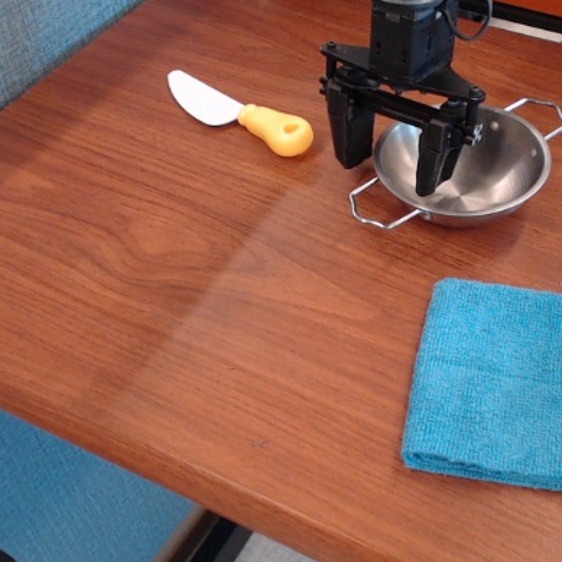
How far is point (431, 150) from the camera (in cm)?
47.4
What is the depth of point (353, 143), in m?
0.514
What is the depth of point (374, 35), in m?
0.462
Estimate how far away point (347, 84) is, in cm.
49.2
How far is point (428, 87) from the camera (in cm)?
46.1
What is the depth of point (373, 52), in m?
0.468
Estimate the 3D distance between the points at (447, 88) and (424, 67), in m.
0.020
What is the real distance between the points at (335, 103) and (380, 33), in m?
0.054
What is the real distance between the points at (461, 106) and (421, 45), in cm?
3.9
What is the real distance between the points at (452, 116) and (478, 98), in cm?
1.8
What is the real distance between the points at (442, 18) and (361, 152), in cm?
9.9
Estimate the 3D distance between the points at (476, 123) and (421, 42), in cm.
5.1
